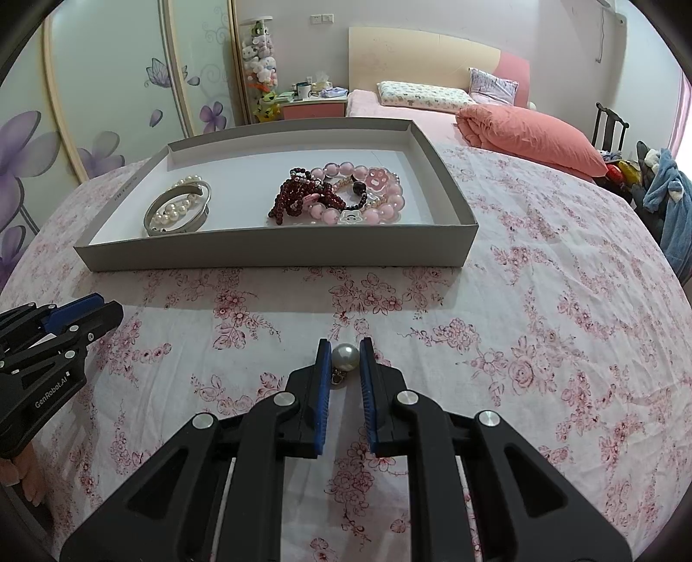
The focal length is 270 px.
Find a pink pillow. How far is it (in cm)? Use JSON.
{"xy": [532, 135], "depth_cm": 76.7}
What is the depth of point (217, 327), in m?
0.138
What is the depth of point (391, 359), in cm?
12.6
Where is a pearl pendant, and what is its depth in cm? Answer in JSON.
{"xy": [344, 356], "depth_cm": 11.8}
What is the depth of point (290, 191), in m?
0.189
